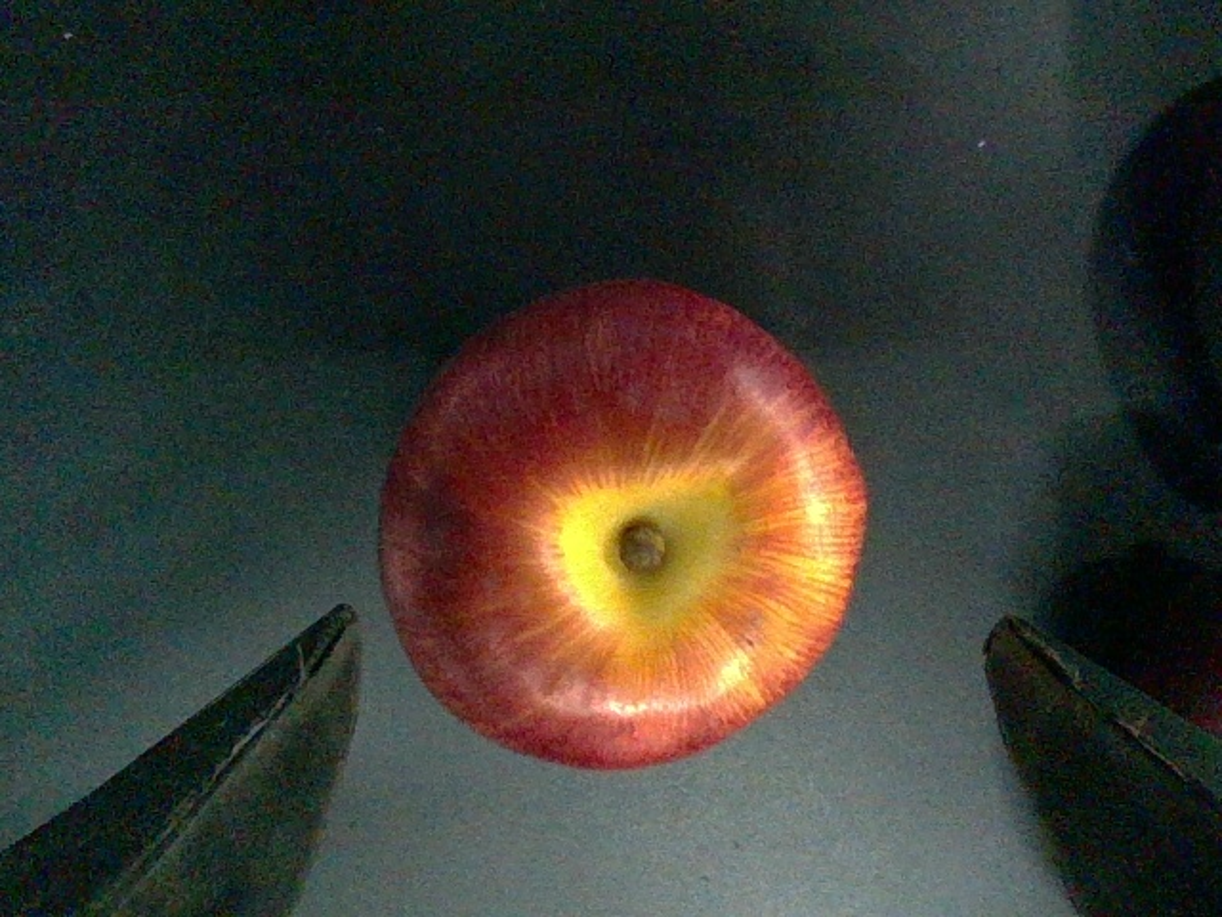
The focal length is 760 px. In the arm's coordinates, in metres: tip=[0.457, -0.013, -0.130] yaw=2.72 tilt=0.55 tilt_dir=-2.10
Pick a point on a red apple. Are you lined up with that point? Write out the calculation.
Red apple: pixel (625, 526)
Where the gripper would land: (671, 638)
Error right in the image: about -0.007 m
Error up in the image: about 0.015 m
Image right, in the arm's axes = (cos(yaw), sin(yaw)) = (cos(2.72), sin(2.72)) = (-0.912, 0.409)
Image up, in the arm's axes = (-sin(yaw), cos(yaw)) = (-0.409, -0.912)
Move = error right * image right + error up * image up = -0.007 * (-0.912, 0.409) + 0.015 * (-0.409, -0.912) = (0.000, -0.017) m
New position = tip + move = (0.457, -0.013) + (0.000, -0.017) = (0.457, -0.030) m
Length of the move = sqrt(0.000^2 + (-0.017)^2) = 0.017 m
Lined up (within 0.02 m)? 0.017 < 0.02, so yes
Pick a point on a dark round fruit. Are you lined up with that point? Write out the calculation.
Dark round fruit: pixel (1169, 287)
Where the gripper would land: (671, 638)
Error right in the image: about 0.114 m
Error up in the image: about 0.064 m
Image right, in the arm's axes = (cos(yaw), sin(yaw)) = (cos(2.72), sin(2.72)) = (-0.912, 0.409)
Image up, in the arm's axes = (-sin(yaw), cos(yaw)) = (-0.409, -0.912)
Move = error right * image right + error up * image up = 0.114 * (-0.912, 0.409) + 0.064 * (-0.409, -0.912) = (-0.130, -0.012) m
New position = tip + move = (0.457, -0.013) + (-0.130, -0.012) = (0.327, -0.025) m
Length of the move = sqrt((-0.130)^2 + (-0.012)^2) = 0.131 m
Lined up (within 0.02 m)? 0.131 >= 0.02, so no
